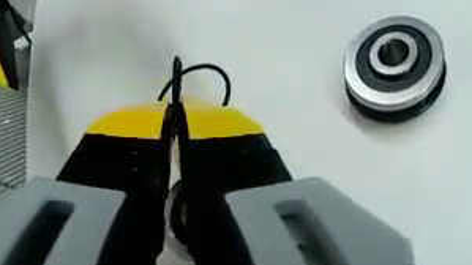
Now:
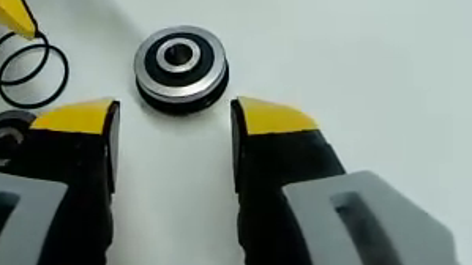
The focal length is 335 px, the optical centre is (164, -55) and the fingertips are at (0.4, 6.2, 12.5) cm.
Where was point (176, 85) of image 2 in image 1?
[391, 90]
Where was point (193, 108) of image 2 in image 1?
[411, 114]
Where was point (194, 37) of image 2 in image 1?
[408, 29]
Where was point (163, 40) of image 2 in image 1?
[374, 36]
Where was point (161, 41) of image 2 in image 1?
[373, 38]
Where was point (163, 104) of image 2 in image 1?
[382, 115]
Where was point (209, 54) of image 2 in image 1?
[426, 49]
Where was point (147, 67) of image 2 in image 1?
[359, 70]
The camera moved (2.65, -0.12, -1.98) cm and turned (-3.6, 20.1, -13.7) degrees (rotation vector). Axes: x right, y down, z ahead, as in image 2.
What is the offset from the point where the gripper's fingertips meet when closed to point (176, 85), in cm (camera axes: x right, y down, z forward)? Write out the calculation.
Match in image 1: (391, 90)
Lens distortion: too large to triangulate
Depth by eye ~ 13.2 cm
Right of the camera ~ 0.5 cm
Down from the camera ~ 5.9 cm
From the fingertips = (right, down, depth) - fingertips = (0.5, 5.9, 13.2) - (0.4, 6.2, 12.5) = (0.1, -0.3, 0.7) cm
If I closed now, would that point be between the fingertips? maybe
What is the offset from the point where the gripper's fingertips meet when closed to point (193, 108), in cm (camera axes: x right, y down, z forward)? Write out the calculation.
Match in image 1: (411, 114)
Lens distortion: too large to triangulate
Depth by eye ~ 13.2 cm
Right of the camera ~ 1.2 cm
Down from the camera ~ 7.0 cm
From the fingertips = (right, down, depth) - fingertips = (1.2, 7.0, 13.2) - (0.4, 6.2, 12.5) = (0.8, 0.8, 0.7) cm
If I closed now, would that point be between the fingertips? maybe
